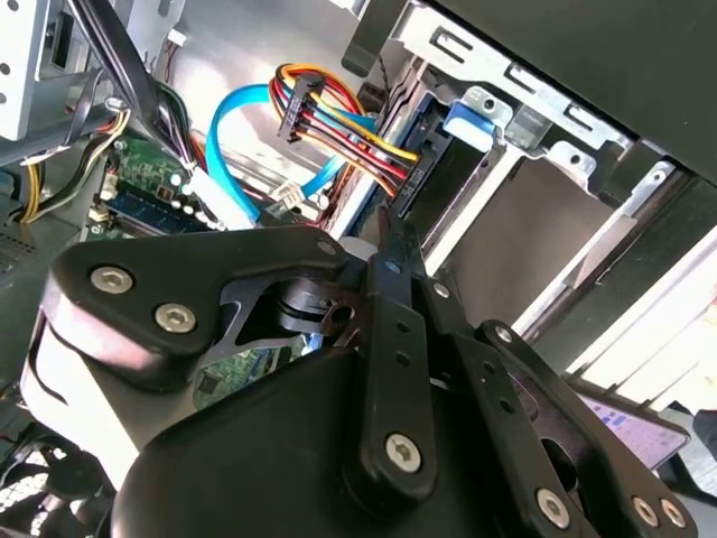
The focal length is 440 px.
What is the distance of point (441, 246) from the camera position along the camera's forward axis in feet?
0.57

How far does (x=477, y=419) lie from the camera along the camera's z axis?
0.265 feet

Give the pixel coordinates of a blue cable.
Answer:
[215, 150]

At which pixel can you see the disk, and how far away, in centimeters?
(447, 168), 16.0 centimeters

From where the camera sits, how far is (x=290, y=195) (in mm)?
274

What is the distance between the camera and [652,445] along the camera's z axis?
1.394 ft

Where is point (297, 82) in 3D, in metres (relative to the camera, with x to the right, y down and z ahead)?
(-0.020, -0.063, 0.152)

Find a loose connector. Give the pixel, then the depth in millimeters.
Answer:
[296,105], 155 millimeters

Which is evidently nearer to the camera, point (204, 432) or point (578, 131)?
point (204, 432)

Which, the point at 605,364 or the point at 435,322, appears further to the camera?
the point at 605,364

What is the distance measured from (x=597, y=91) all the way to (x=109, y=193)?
0.29 m

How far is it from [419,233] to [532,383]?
0.08 meters

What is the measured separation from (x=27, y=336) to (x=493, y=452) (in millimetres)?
390

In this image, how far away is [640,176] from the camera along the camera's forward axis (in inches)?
5.57

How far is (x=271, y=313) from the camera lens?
0.361 ft

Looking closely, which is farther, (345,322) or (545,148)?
(545,148)

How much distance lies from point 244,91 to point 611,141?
0.13 m

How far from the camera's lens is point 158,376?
6.8cm

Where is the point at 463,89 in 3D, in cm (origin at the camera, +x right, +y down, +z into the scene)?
(3.4, -5.8, 14.3)

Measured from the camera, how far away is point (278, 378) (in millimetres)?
76
